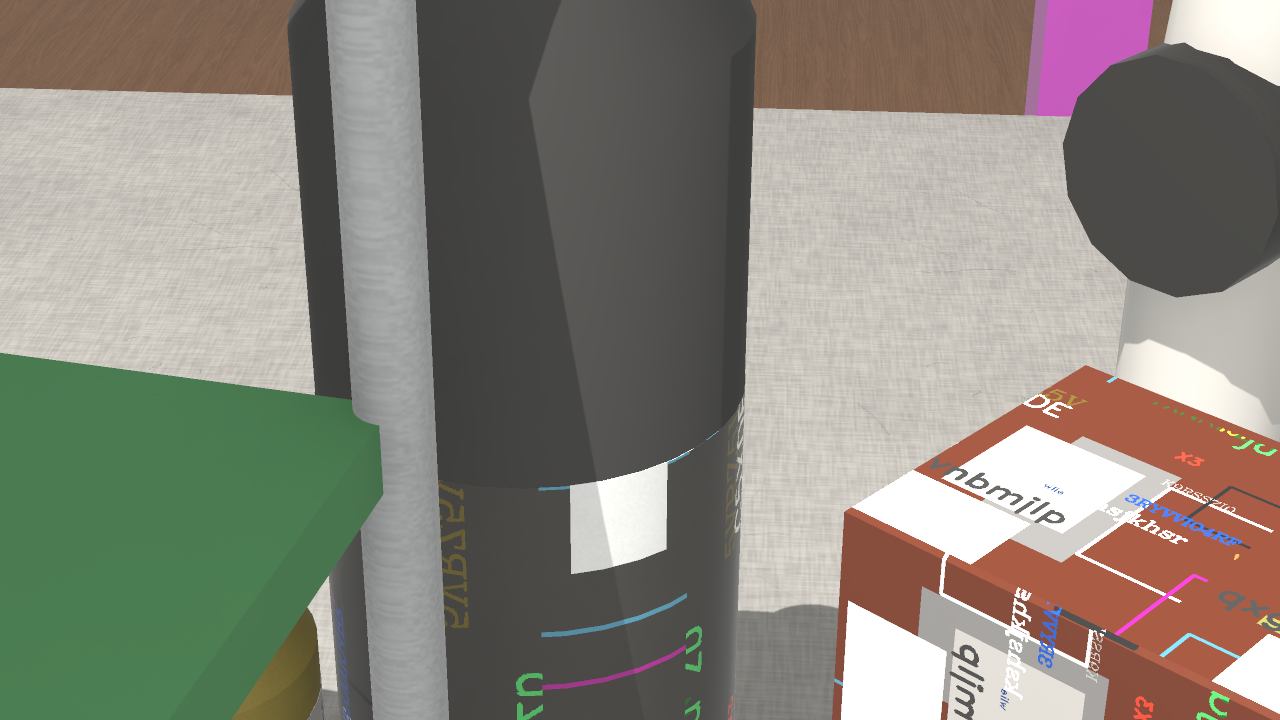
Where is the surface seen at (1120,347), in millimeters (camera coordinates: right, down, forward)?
(136, -4, 613)

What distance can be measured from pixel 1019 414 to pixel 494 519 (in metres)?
0.11

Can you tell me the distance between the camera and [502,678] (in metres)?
0.43

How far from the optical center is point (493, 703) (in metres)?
0.43

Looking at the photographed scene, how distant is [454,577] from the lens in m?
0.42

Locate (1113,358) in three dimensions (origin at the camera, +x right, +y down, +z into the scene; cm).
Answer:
(17.1, -0.1, 78.0)

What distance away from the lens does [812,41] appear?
3221 mm

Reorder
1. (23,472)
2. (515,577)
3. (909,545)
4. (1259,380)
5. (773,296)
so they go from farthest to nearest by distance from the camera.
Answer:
(773,296), (1259,380), (515,577), (23,472), (909,545)

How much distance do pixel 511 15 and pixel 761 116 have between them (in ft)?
2.03

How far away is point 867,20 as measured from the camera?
3.30 metres

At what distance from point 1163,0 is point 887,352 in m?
2.77

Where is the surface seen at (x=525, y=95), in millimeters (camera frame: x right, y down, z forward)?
(-20, -45, 369)

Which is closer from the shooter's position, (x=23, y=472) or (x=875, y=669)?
(x=875, y=669)

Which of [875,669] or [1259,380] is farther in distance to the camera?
[1259,380]

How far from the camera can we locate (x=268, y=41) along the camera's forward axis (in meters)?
3.21

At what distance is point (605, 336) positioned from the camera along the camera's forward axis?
15.53 inches

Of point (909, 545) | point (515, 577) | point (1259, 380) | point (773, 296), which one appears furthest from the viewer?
point (773, 296)

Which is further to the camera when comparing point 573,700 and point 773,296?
point 773,296

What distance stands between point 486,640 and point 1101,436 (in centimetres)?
14.0

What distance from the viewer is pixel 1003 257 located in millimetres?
853

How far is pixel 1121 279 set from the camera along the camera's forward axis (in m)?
0.84

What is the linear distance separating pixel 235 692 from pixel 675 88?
0.13 meters

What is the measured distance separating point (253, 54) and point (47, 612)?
9.594ft
